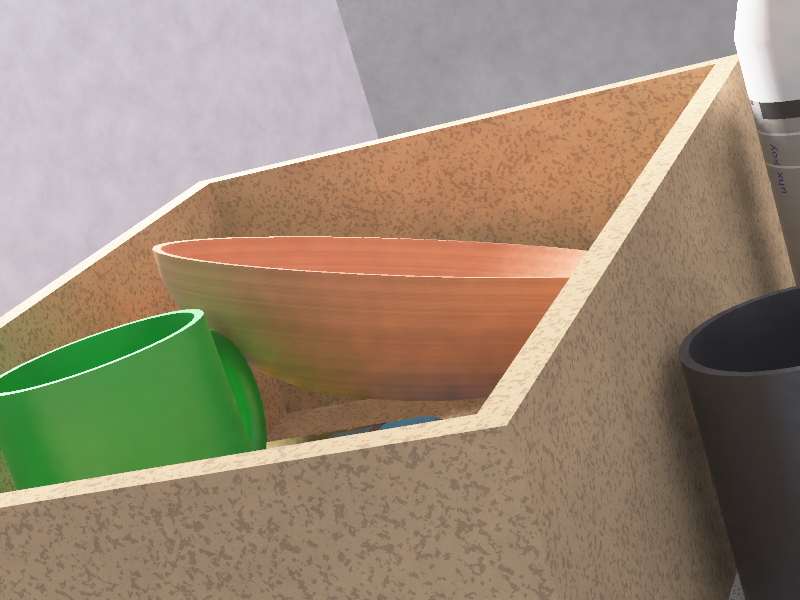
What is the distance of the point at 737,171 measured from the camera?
66.9 centimetres

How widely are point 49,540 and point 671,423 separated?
185 millimetres

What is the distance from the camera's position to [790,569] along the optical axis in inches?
19.60

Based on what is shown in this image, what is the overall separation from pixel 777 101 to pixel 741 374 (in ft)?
0.612

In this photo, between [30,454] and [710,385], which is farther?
[30,454]

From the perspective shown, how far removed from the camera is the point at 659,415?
0.504m

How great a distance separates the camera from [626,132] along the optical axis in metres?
0.741

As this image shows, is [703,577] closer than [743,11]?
Yes

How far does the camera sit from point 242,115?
4005mm

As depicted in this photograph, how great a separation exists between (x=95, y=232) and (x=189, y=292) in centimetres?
314.2

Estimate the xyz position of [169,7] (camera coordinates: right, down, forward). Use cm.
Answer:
(-50.7, -64.3, 386.4)

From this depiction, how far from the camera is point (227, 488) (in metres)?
0.416

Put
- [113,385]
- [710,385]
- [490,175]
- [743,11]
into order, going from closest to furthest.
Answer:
[710,385] → [113,385] → [743,11] → [490,175]

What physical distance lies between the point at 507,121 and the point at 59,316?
210 millimetres

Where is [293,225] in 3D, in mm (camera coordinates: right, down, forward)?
(-49, -34, 805)

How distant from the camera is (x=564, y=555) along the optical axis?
1.333 feet

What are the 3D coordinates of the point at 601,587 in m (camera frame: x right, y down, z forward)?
(0.049, 0.070, 0.427)

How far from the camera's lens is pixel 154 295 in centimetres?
74.9

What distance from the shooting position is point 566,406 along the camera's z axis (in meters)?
0.428

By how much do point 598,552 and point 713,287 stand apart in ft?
0.618

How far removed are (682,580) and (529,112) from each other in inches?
11.92

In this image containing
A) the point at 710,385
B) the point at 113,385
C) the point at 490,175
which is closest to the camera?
the point at 710,385

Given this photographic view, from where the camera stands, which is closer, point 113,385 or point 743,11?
point 113,385
